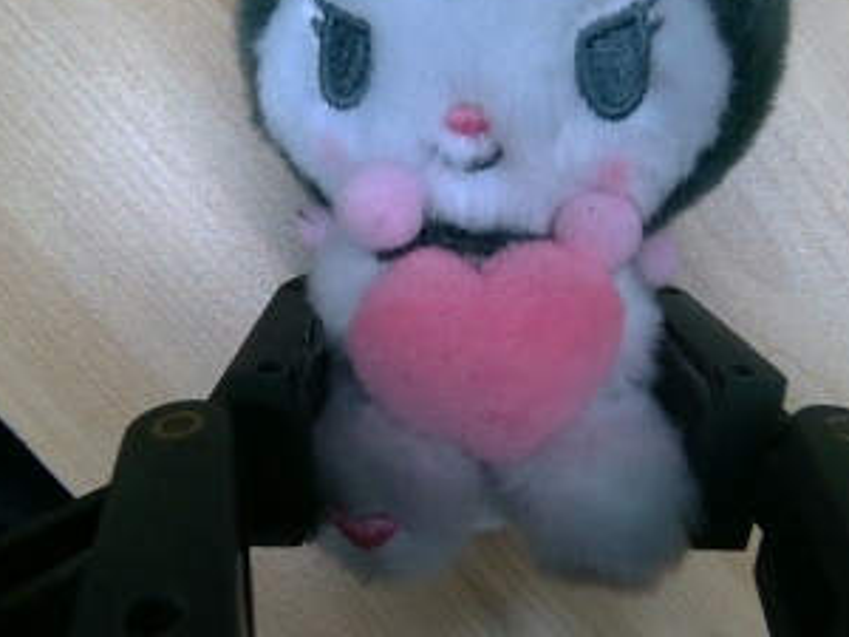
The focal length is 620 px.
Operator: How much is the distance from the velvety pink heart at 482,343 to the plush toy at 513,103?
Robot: approx. 26 mm
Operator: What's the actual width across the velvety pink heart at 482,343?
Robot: approx. 27 mm
